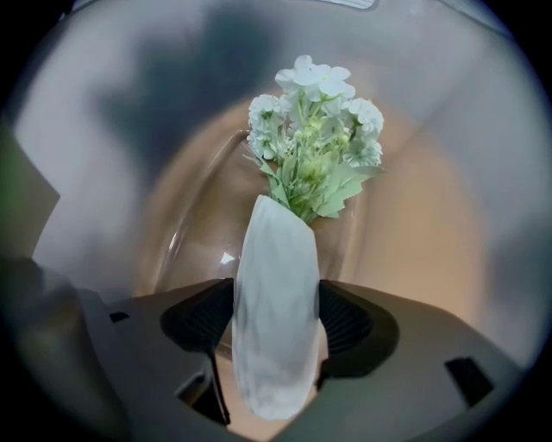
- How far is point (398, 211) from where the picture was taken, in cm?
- I'd estimate 15.8 centimetres.
